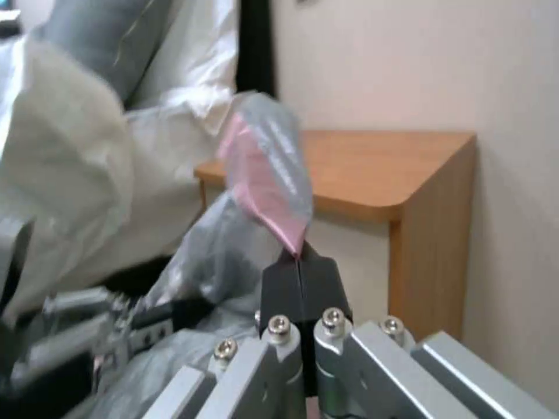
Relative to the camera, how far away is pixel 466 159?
463 mm

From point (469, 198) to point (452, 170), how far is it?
143mm

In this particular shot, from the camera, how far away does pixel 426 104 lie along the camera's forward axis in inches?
21.32

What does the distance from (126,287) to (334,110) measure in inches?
21.47

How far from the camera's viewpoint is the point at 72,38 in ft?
1.85

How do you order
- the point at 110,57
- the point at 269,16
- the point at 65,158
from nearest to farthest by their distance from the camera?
the point at 65,158
the point at 110,57
the point at 269,16

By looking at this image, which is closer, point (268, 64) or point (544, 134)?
point (544, 134)

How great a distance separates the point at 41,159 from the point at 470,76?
2.187ft

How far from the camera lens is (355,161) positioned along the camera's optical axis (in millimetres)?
429

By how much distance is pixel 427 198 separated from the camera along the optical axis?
0.34 meters

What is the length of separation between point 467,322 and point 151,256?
665mm

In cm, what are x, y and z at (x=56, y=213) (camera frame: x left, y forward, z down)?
(33.3, 41.4, 0.2)

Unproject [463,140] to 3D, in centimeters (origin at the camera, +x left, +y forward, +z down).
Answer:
(-30.2, 45.7, -8.8)

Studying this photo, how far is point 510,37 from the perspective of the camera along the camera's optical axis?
435mm

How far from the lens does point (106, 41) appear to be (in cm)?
57.4

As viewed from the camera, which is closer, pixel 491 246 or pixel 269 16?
pixel 491 246

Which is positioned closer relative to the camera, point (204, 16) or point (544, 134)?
point (544, 134)

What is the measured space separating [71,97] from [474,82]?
63.3 centimetres

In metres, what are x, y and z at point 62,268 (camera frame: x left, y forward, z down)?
(0.350, 0.448, 0.069)

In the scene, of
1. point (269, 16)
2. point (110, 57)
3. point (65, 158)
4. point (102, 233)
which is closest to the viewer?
point (65, 158)

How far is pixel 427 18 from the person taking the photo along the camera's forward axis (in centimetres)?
50.6

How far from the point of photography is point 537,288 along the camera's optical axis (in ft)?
1.60

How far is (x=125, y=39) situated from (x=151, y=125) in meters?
0.16
